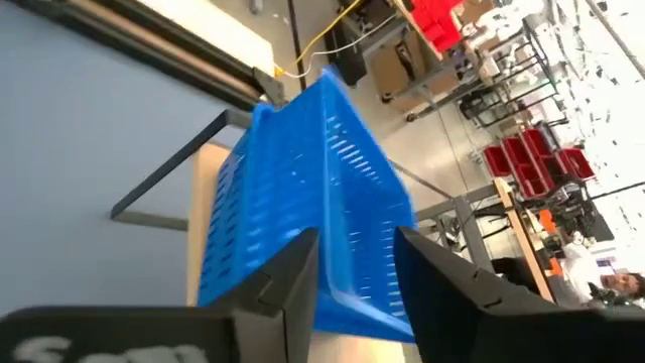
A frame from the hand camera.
Q: In this picture, how far from the camera is the thin black leg at [165, 170]? Answer in a sentence. It may not be in the frame, in which case answer "null".
A: The z-distance from the camera to the thin black leg at [165, 170] is 0.23 meters.
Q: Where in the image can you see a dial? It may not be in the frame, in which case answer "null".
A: null
Q: Give the pixel coordinates of a bright blue basket. It may not be in the frame, in which case answer "null".
A: [301, 218]
Q: From the light-wood shelf at [210, 172], how far is the spot at [605, 22]? Answer in a sentence. It may not be in the frame, in which case answer "null".
A: The distance separating the light-wood shelf at [210, 172] and the spot at [605, 22] is roughly 4.59 meters.
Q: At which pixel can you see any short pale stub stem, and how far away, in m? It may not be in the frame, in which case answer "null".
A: null
